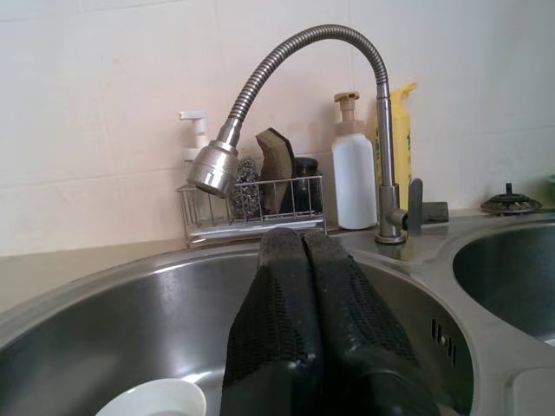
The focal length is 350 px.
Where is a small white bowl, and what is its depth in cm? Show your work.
Location: (156, 400)
Edge pixels: (115, 396), (205, 396)
Size in pixels = 205 − 115 = 90 px
Physical size ≈ 9.2 cm
Distance from the camera = focal length × physical size ÷ size in pixels = 350 × 9.2 ÷ 90 = 35.8 cm
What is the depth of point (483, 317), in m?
0.257
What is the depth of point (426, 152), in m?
0.530
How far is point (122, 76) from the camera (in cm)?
51.1
